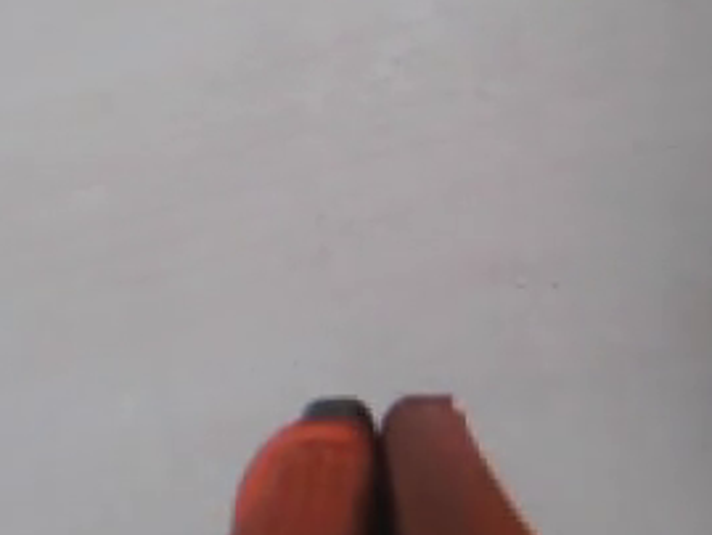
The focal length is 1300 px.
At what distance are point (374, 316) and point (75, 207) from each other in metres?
0.07

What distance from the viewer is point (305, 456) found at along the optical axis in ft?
0.34

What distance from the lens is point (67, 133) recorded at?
274mm

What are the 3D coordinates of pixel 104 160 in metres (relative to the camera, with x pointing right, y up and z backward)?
(-0.053, 0.023, -0.275)

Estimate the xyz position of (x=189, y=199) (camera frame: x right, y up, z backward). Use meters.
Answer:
(-0.036, 0.014, -0.278)

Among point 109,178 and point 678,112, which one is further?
point 678,112

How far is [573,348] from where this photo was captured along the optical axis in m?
0.29

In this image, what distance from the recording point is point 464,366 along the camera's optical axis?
28.6 centimetres

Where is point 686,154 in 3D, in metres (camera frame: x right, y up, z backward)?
(0.076, 0.026, -0.299)

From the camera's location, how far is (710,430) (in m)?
0.30

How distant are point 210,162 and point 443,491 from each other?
188mm

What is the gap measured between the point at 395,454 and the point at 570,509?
7.61 inches

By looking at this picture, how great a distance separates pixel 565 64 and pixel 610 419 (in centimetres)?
8.0

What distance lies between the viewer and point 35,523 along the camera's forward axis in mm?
269

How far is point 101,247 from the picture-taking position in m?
0.27

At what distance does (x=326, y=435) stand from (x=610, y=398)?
19.4 cm

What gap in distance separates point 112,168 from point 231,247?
3.0 cm

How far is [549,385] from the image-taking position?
0.29 metres

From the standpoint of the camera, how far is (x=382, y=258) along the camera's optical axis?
0.933 feet
